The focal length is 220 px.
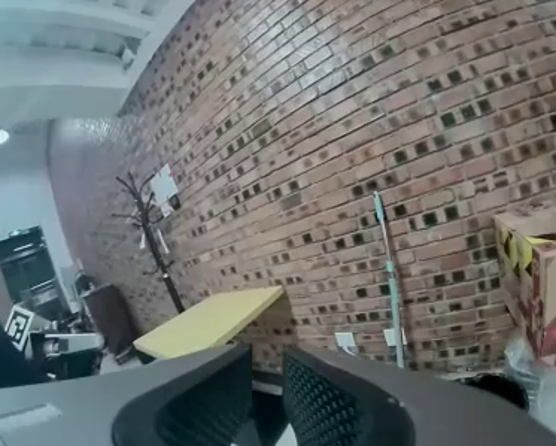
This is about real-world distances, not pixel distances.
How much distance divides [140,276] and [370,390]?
101.05 inches

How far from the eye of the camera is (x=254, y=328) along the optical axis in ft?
4.376

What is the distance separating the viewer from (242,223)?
1.190 meters

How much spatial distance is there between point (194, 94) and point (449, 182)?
1330mm

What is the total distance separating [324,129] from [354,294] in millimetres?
714

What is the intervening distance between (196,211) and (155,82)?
39.08 inches

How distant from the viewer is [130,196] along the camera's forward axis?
6.042 feet

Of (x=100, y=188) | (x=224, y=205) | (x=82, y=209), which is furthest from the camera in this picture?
(x=82, y=209)

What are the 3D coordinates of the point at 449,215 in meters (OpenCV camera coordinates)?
(0.607, -0.033, 0.695)

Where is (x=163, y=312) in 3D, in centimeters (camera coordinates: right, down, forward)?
(-116.1, 90.3, 200.2)

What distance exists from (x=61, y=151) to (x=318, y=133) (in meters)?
5.212

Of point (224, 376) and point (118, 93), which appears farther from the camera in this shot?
point (118, 93)

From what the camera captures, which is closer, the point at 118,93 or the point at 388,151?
the point at 388,151

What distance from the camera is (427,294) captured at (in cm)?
78.2

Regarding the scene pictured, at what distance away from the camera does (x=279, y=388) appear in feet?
4.142

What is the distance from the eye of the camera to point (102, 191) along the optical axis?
2.258m

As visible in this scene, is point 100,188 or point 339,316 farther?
point 100,188

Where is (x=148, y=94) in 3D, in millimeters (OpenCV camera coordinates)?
(-950, -973, 1405)

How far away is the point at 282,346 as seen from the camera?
1245 mm

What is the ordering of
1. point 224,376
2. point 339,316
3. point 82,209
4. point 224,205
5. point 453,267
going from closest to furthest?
point 224,376 < point 453,267 < point 339,316 < point 224,205 < point 82,209

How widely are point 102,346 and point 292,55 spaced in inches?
44.54

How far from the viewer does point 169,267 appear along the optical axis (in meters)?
1.719

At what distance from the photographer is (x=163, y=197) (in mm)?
1530
